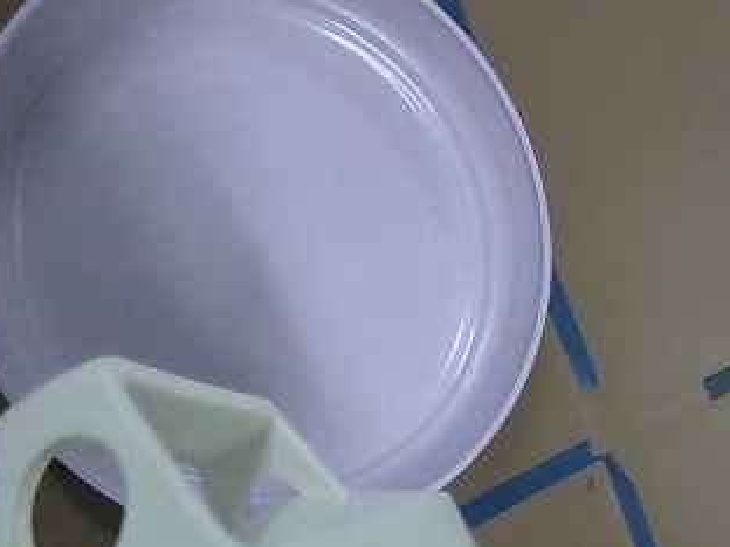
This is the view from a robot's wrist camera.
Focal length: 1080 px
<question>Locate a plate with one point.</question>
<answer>x=253, y=192</answer>
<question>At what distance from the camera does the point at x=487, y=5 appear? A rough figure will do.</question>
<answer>Somewhere near 43 centimetres.</answer>
